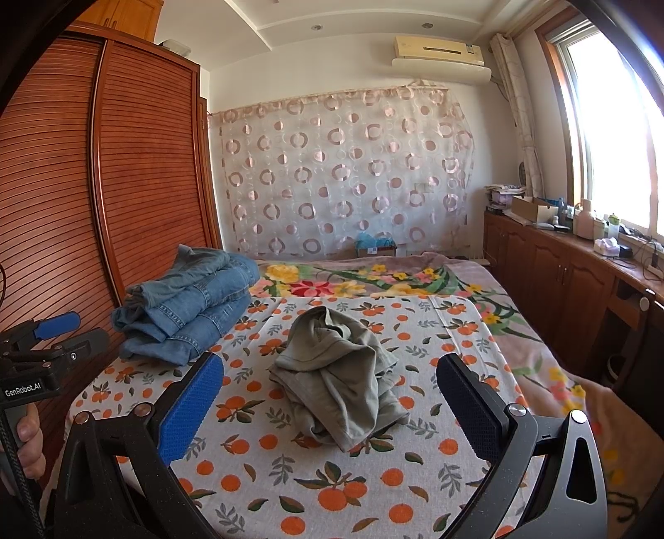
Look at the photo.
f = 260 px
<question>depth of the floral blanket at x=374, y=282</question>
<answer>about 1.24 metres</answer>
<question>Please determine how far apart the floral blanket at x=374, y=282 and the spot at x=391, y=448 are.</question>
<answer>about 1.05 metres</answer>
<question>Which of these two is further from the camera: the spot at x=211, y=474, the spot at x=408, y=169?</question>
<answer>the spot at x=408, y=169</answer>
<question>depth of the spot at x=320, y=212</question>
<answer>about 2.14 metres</answer>
<question>How far do you reckon the spot at x=542, y=219 is from the spot at x=469, y=134?</question>
<answer>about 1.00 metres</answer>
<question>Give the depth of the spot at x=391, y=448 relative to the camera.</question>
<answer>about 0.22 metres</answer>
<question>Estimate the extra distance from the camera to the spot at x=469, y=134 compared with the spot at x=542, y=219.</question>
<answer>about 0.48 metres</answer>
